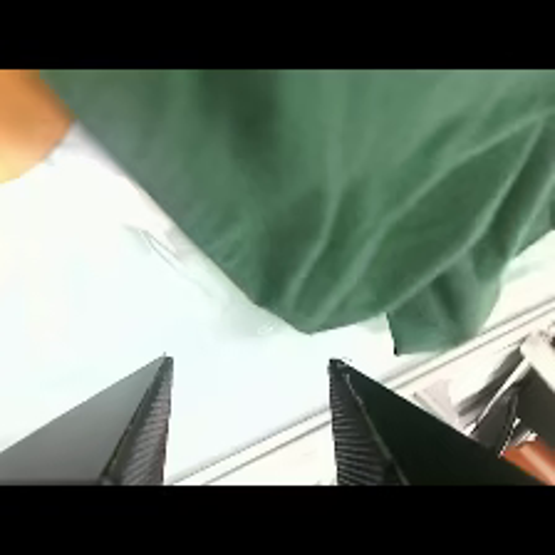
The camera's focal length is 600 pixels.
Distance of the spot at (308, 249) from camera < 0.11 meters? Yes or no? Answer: No
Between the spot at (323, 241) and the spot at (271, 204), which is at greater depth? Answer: The spot at (323, 241)
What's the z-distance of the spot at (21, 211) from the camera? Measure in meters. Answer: 0.141 meters
